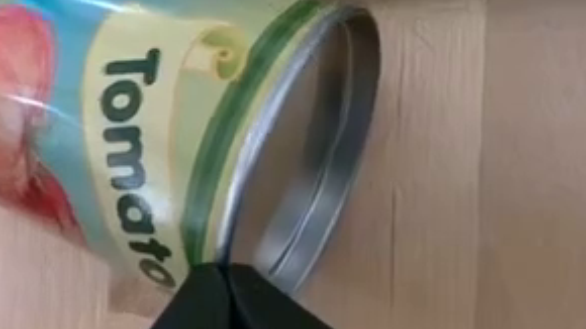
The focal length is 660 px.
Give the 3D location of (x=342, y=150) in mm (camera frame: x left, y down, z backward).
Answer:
(-10, -3, -156)

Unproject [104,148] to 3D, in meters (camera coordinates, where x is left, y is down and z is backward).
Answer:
(0.032, -0.003, -0.107)

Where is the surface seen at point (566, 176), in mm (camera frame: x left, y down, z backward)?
(-55, 3, -148)

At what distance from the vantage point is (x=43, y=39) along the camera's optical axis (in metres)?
0.113

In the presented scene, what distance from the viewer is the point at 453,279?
0.151m

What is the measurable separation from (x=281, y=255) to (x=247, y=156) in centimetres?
5.7

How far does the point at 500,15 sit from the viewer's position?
156mm

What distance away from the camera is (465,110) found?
0.155 metres

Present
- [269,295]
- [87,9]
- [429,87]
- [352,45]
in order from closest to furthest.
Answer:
[269,295], [87,9], [352,45], [429,87]

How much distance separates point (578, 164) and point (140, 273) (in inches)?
3.66

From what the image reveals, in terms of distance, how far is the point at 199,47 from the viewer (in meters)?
0.108

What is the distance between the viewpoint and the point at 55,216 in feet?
0.388

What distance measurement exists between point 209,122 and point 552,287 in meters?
0.085

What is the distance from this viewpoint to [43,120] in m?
0.111

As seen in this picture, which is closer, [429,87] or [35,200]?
[35,200]

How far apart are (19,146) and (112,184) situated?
0.071 ft

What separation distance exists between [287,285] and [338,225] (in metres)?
0.019

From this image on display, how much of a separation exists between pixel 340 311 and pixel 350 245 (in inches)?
0.62

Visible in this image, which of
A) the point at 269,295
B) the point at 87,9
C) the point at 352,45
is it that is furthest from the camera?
the point at 352,45

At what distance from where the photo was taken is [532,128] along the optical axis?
0.151 metres

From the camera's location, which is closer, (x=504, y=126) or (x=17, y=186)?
(x=17, y=186)

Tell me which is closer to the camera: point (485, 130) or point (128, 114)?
point (128, 114)

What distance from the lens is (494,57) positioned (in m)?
0.155
